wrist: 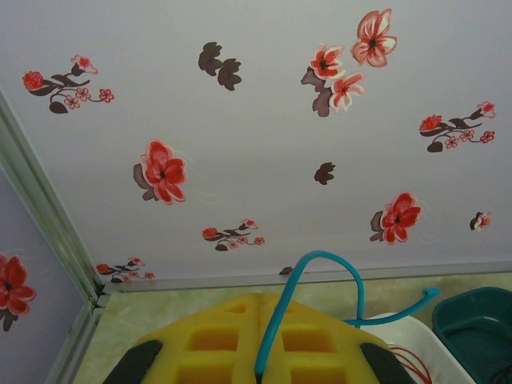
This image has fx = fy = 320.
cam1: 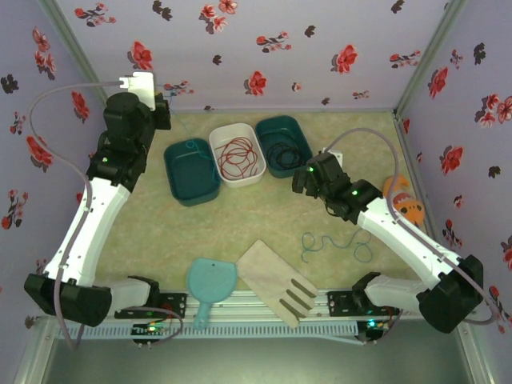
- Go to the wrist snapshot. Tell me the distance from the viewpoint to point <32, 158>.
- 48.2 cm
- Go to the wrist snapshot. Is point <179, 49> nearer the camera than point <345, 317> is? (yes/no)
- yes
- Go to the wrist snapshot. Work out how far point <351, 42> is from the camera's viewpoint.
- 40.4 cm
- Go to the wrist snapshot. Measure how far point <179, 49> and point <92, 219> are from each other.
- 34.2 cm
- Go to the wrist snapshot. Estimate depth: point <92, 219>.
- 56.1 cm
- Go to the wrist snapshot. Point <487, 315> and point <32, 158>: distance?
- 76.9 cm
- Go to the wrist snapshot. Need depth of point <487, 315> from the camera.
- 50.9 cm
